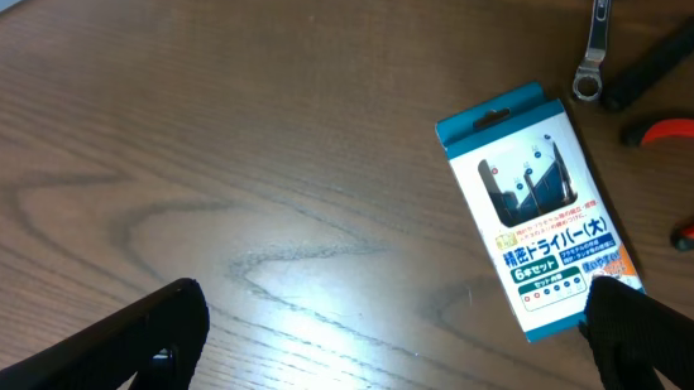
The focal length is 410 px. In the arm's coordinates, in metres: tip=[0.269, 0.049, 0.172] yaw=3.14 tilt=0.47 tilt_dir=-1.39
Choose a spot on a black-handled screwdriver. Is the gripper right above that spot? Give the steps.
Black-handled screwdriver: pixel (676, 49)
Where the gripper would land: (414, 222)
Error right in the image ≈ 0.163 m
Error up in the image ≈ 0.111 m
Image right, in the arm's axes = (cos(yaw), sin(yaw)) = (cos(3.14), sin(3.14)) = (-1.000, 0.002)
Image up, in the arm's axes = (-sin(yaw), cos(yaw)) = (-0.002, -1.000)
Move = error right · image right + error up · image up = 0.163 · (-1.000, 0.002) + 0.111 · (-0.002, -1.000) = (-0.163, -0.111) m
New position = tip + move = (0.269, 0.049) + (-0.163, -0.111) = (0.106, -0.062) m
Distance to move = √((-0.163)² + (-0.111)²) = 0.197 m
Lined up (within 0.02 m)? 0.197 ≥ 0.02, so no
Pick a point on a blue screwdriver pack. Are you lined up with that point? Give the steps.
Blue screwdriver pack: pixel (537, 207)
Where the gripper would land: (414, 222)
Error right in the image ≈ 0.075 m
Error up in the image ≈ 0.013 m
Image right, in the arm's axes = (cos(yaw), sin(yaw)) = (cos(3.14), sin(3.14)) = (-1.000, 0.002)
Image up, in the arm's axes = (-sin(yaw), cos(yaw)) = (-0.002, -1.000)
Move = error right · image right + error up · image up = 0.075 · (-1.000, 0.002) + 0.013 · (-0.002, -1.000) = (-0.075, -0.013) m
New position = tip + move = (0.269, 0.049) + (-0.075, -0.013) = (0.194, 0.036) m
Distance to move = √((-0.075)² + (-0.013)²) = 0.076 m
Lined up (within 0.02 m)? 0.076 ≥ 0.02, so no
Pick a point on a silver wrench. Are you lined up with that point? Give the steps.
Silver wrench: pixel (601, 11)
Where the gripper would land: (414, 222)
Error right in the image ≈ 0.119 m
Error up in the image ≈ 0.137 m
Image right, in the arm's axes = (cos(yaw), sin(yaw)) = (cos(3.14), sin(3.14)) = (-1.000, 0.002)
Image up, in the arm's axes = (-sin(yaw), cos(yaw)) = (-0.002, -1.000)
Move = error right · image right + error up · image up = 0.119 · (-1.000, 0.002) + 0.137 · (-0.002, -1.000) = (-0.119, -0.137) m
New position = tip + move = (0.269, 0.049) + (-0.119, -0.137) = (0.150, -0.088) m
Distance to move = √((-0.119)² + (-0.137)²) = 0.181 m
Lined up (within 0.02 m)? 0.181 ≥ 0.02, so no
